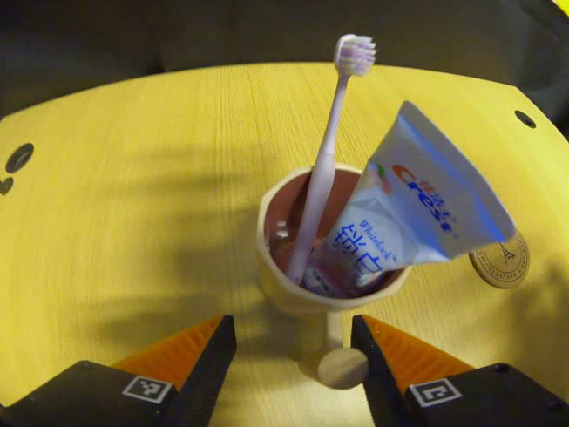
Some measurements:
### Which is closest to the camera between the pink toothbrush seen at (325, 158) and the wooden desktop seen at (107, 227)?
The pink toothbrush

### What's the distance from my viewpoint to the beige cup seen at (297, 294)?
105mm

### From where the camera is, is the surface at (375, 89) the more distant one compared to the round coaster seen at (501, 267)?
Yes

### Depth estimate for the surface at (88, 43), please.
215mm

